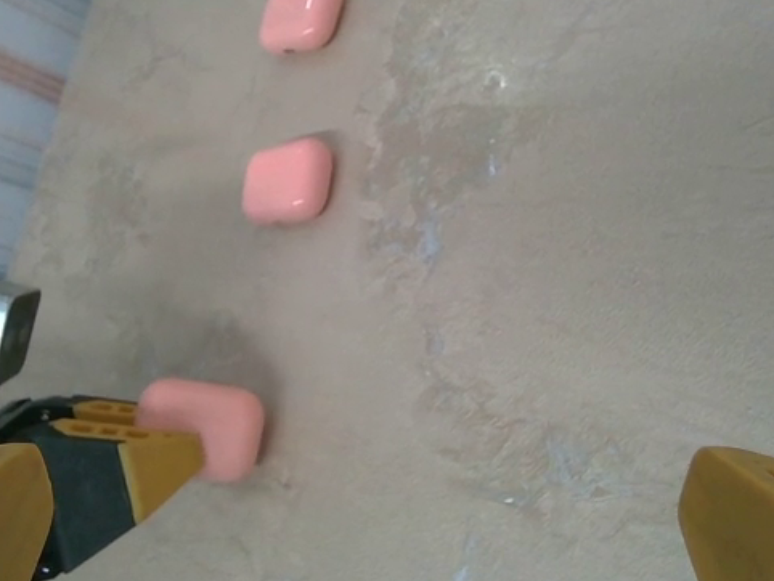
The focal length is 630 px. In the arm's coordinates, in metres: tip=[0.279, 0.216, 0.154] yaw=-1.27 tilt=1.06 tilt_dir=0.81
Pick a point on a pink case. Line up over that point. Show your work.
Pink case: at (304, 10)
Going straight down, the gripper lands at: (673, 496)
Gap right in the picture ~ -0.147 m
Gap up in the picture ~ 0.263 m
Picture right, in the arm's axes = (cos(yaw), sin(yaw)) = (cos(-1.27), sin(-1.27)) = (0.296, -0.955)
Picture up, in the arm's axes = (-sin(yaw), cos(yaw)) = (0.955, 0.296)
Move = gap right * picture right + gap up * picture up = -0.147 * (0.296, -0.955) + 0.263 * (0.955, 0.296) = (0.208, 0.218) m
New position = tip + move = (0.279, 0.216) + (0.208, 0.218) = (0.487, 0.434) m
Distance to move = sqrt(0.208**2 + 0.218**2) = 0.301 m
Already lined up (within 0.02 m)? 0.301 >= 0.02, so no
